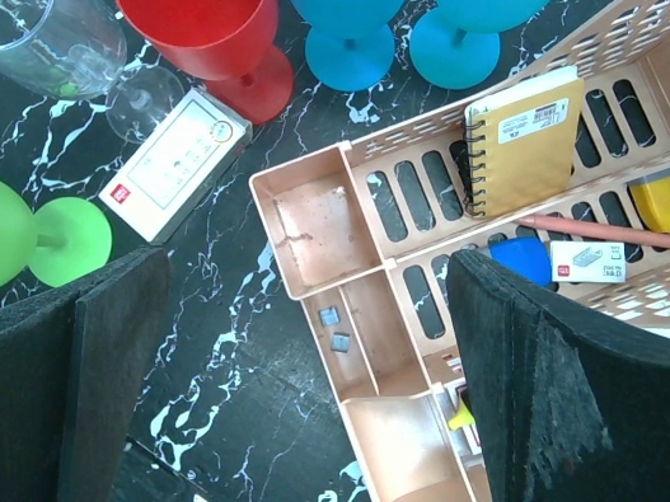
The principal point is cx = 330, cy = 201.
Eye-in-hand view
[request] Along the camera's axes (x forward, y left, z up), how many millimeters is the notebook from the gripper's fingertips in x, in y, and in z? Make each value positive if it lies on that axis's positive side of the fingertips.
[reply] 184, -135, 66
